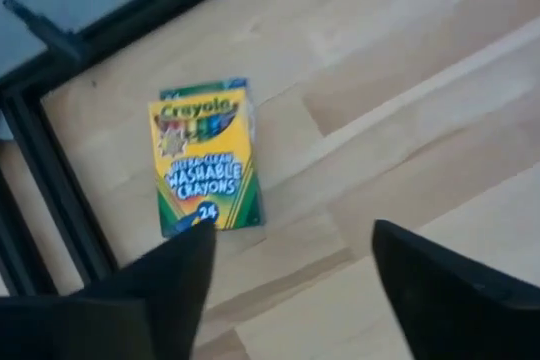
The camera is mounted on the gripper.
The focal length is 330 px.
Q: Hey, is the crayon box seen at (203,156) within 200 millimetres of your fingertips right now?
(1) No
(2) Yes
A: (2) Yes
